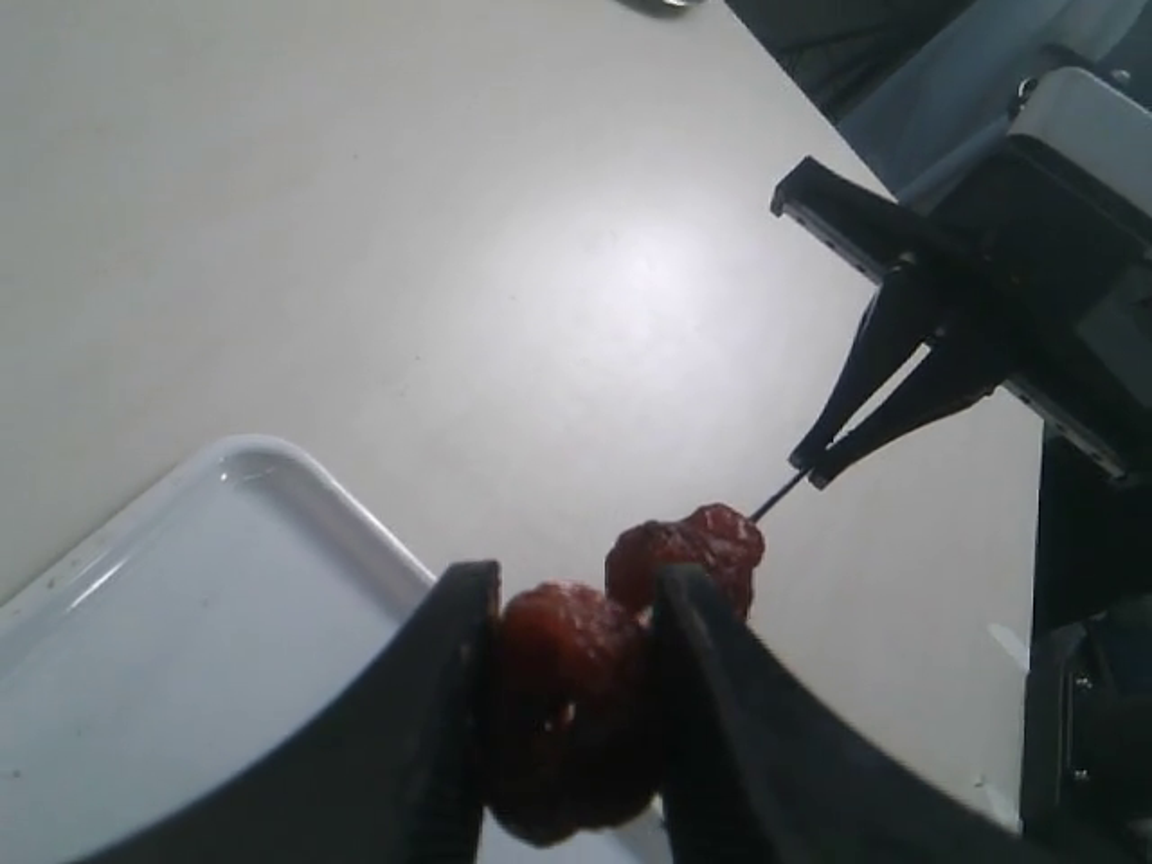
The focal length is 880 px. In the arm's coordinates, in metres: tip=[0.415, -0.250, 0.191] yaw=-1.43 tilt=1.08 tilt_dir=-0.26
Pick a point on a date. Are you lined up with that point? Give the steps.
Date: at (571, 713)
Where the gripper would land if it went straight down: (584, 628)
Offset right in the picture ≈ -0.007 m
Offset up in the picture ≈ -0.013 m
Picture right, in the arm's axes = (cos(yaw), sin(yaw)) = (cos(-1.43), sin(-1.43)) = (0.140, -0.990)
Picture up, in the arm's axes = (-sin(yaw), cos(yaw)) = (0.990, 0.140)
Move = offset right × picture right + offset up × picture up = -0.007 × (0.140, -0.990) + (-0.013) × (0.990, 0.140) = (-0.014, 0.005) m
Target = tip + move = (0.415, -0.250) + (-0.014, 0.005) = (0.401, -0.245) m
Length of the move = √((-0.014)² + 0.005²) = 0.015 m
Lined up (within 0.02 m)? 0.015 < 0.02, so yes
